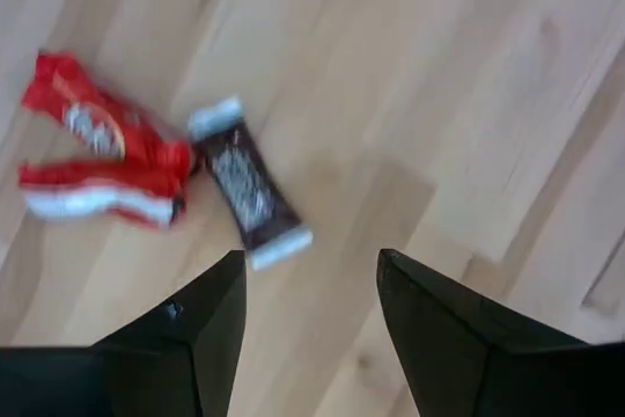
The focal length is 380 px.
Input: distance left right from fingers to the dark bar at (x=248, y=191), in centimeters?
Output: The sideways correction needed to align the end effector with the dark bar at (x=248, y=191) is 2.8 cm left.
